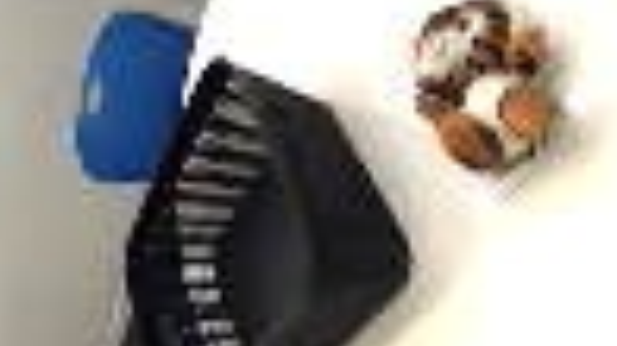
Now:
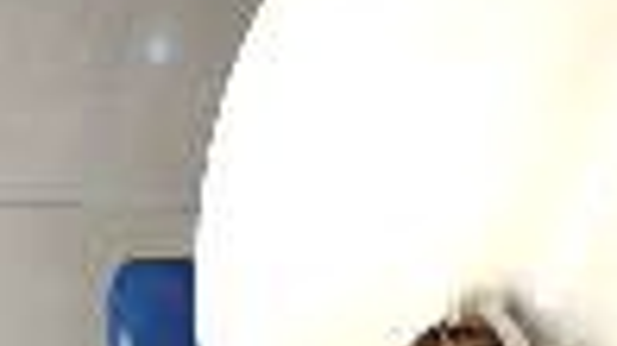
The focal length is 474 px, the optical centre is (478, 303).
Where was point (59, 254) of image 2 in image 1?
[44, 12]
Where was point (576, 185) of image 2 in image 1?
out of view
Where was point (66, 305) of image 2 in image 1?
[35, 65]
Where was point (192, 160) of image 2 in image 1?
out of view
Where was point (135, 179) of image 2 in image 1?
out of view
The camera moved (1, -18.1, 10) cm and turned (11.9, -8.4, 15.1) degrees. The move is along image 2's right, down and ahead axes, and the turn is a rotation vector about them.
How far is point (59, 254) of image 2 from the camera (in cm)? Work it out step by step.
Same point in image 1: (44, 12)
Lens distortion: too large to triangulate
Depth ≈ 144.6 cm
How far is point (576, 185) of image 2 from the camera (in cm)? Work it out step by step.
Same point in image 1: out of view, so can't triangulate
Depth ≈ 27.9 cm
